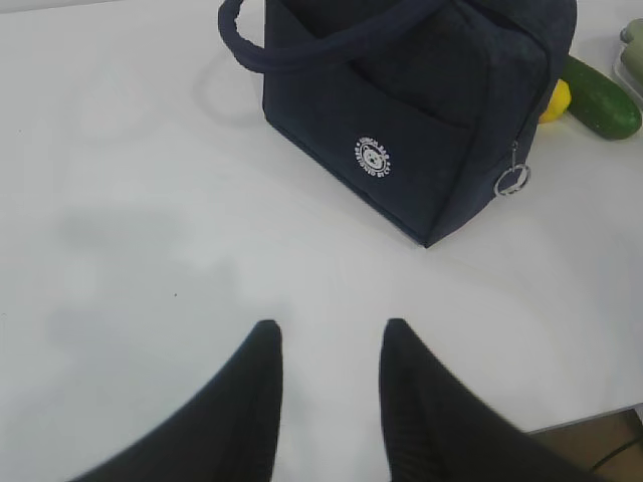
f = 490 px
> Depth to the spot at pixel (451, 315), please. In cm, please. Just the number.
36.5
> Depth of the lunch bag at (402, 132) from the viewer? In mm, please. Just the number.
333
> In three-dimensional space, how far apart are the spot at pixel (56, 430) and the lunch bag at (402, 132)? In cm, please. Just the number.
29.6
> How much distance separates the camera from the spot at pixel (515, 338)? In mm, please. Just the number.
356
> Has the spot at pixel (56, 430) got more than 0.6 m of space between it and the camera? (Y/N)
N
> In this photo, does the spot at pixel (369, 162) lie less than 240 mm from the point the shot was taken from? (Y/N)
N
